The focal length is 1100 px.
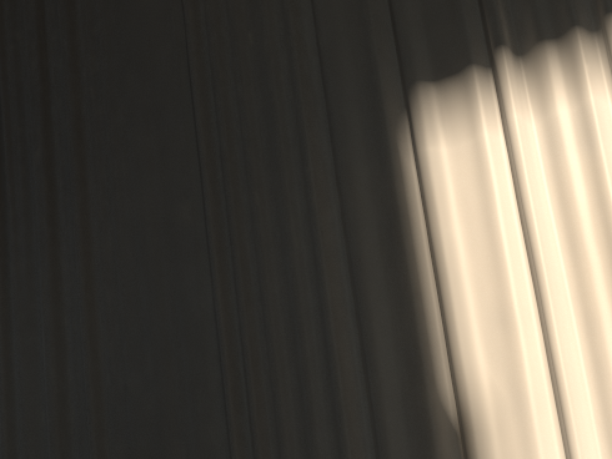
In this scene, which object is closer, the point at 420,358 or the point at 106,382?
the point at 420,358

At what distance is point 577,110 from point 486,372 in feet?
5.27

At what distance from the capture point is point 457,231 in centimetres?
669

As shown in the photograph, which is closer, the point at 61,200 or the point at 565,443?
the point at 565,443

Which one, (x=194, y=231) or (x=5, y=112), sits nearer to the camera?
(x=194, y=231)

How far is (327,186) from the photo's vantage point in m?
7.27

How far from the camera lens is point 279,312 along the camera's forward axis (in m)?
7.15

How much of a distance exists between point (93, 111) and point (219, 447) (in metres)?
2.82

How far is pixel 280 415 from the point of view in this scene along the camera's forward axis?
272 inches

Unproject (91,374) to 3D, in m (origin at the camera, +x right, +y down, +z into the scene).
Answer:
(-1.52, 1.03, 7.68)

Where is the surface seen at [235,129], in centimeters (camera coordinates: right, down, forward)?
(-49, -68, 772)

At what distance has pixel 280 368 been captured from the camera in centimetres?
701

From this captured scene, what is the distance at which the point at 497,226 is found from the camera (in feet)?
21.5

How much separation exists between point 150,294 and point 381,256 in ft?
5.72

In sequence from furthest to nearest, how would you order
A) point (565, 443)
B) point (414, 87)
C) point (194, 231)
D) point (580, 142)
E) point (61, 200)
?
point (61, 200)
point (194, 231)
point (414, 87)
point (580, 142)
point (565, 443)

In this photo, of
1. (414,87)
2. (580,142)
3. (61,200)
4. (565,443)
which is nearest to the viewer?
(565,443)

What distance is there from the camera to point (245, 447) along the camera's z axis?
7001mm

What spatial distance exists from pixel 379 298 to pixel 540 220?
1085 mm

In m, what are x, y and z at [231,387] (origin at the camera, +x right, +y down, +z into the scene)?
(-0.49, 1.03, 7.10)

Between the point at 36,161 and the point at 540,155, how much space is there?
12.8 ft

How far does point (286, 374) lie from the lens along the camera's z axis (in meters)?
7.00

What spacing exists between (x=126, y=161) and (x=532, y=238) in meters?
3.16

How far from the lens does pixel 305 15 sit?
7703 millimetres
